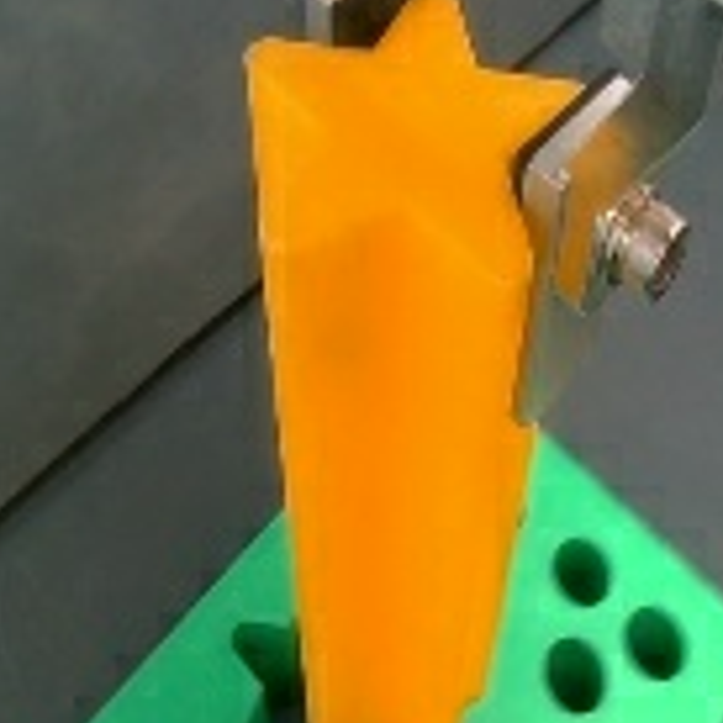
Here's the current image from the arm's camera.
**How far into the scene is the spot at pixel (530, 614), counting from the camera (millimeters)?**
around 287 millimeters

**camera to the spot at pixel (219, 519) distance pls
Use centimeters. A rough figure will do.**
around 36 centimeters

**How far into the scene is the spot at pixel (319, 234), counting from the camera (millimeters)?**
around 119 millimeters

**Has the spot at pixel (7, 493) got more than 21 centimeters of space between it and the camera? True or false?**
true

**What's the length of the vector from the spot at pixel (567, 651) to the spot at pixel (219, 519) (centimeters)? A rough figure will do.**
around 16 centimeters

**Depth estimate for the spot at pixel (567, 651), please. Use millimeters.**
around 287 millimeters

